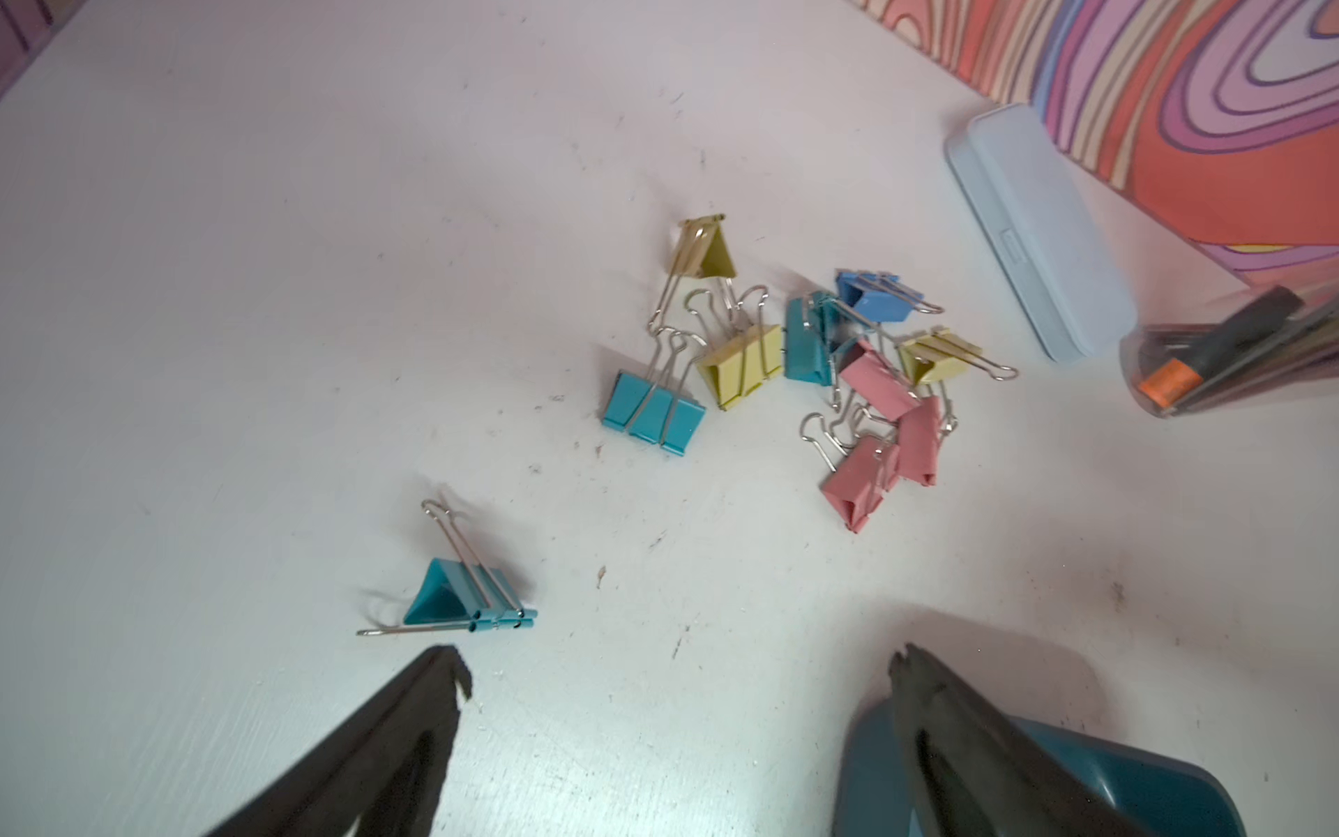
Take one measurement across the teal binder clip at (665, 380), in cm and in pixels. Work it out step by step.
True size: about 7.1 cm
Endpoints: (642, 439), (686, 332)
Size in pixels = sqrt((686 - 642)^2 + (439 - 332)^2) = 116 px
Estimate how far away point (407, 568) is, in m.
0.23
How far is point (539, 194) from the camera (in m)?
0.28
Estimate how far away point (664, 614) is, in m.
0.26
